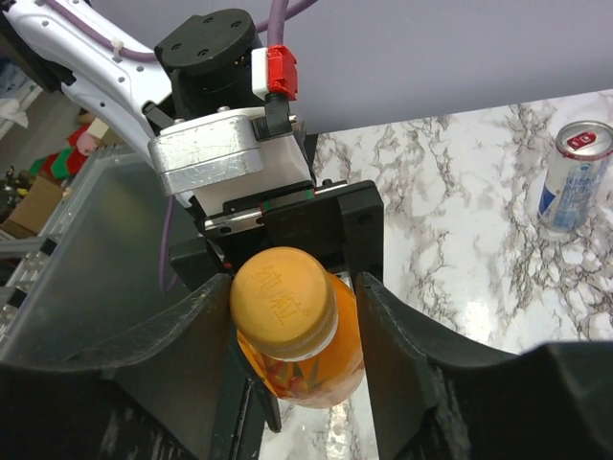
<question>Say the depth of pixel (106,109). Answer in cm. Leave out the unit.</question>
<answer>41.9</answer>
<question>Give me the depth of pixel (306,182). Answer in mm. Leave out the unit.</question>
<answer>197</answer>
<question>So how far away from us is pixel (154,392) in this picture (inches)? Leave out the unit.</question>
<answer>2.9</answer>
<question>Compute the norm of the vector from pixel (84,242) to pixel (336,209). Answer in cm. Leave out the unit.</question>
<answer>74.5</answer>
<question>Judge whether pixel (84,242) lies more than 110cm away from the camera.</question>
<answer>No</answer>
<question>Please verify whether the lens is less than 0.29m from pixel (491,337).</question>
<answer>No</answer>
